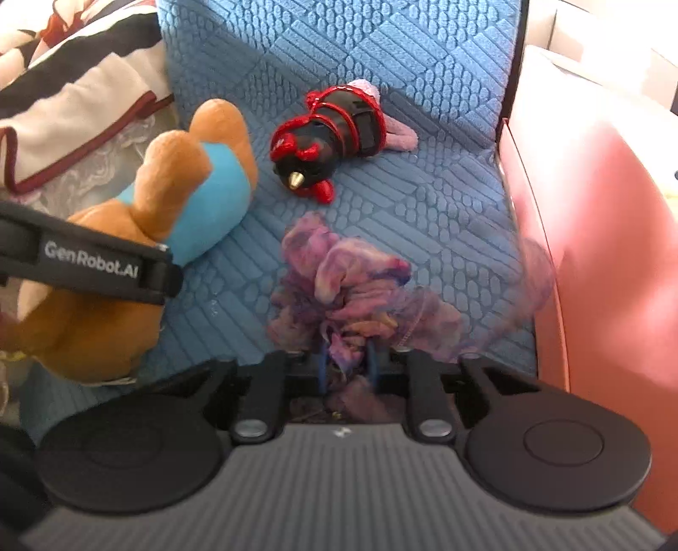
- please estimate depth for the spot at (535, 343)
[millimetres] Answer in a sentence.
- The z-distance from the camera to the spot at (535, 343) is 173 mm.
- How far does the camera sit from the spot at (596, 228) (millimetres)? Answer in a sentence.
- The distance from the camera to the spot at (596, 228) is 126 mm.
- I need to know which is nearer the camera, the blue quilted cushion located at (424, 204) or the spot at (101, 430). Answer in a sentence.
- Weighing the blue quilted cushion located at (424, 204) against the spot at (101, 430) for camera distance, the nearer is the spot at (101, 430).
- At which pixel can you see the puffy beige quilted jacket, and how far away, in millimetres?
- I don't see the puffy beige quilted jacket anywhere in the frame.
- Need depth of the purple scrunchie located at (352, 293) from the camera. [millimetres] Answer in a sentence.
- The camera is separated from the purple scrunchie located at (352, 293) by 129 mm.
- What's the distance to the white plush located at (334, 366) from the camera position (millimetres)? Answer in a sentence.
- I can't see the white plush here.
